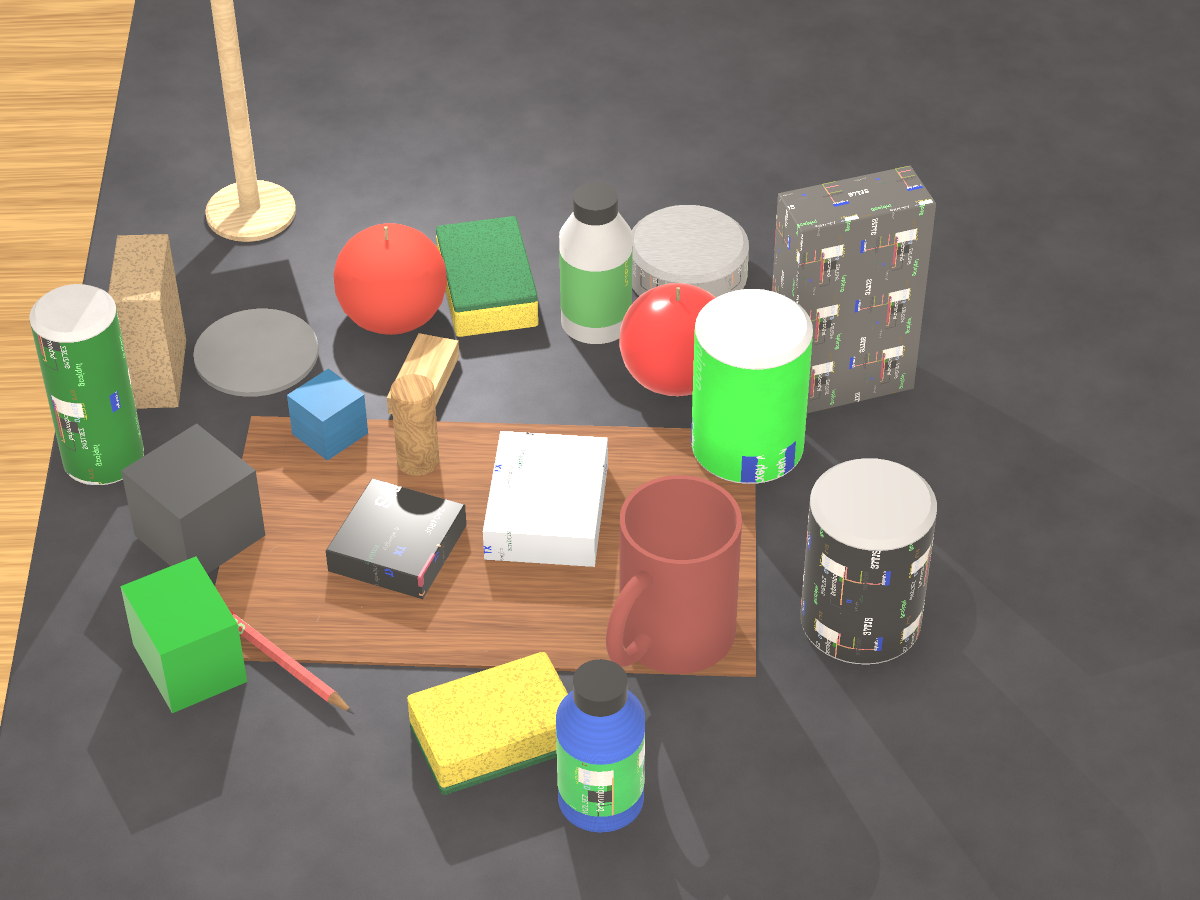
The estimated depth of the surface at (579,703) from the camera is 130 centimeters.
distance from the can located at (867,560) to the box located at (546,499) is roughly 23 centimeters
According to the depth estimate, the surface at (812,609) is 144 centimeters from the camera.
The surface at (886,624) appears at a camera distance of 142 centimeters.
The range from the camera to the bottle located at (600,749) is 131 centimeters.
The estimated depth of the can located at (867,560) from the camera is 138 centimeters.
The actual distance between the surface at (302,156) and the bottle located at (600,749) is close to 66 centimeters.
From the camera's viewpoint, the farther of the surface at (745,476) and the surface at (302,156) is the surface at (302,156).
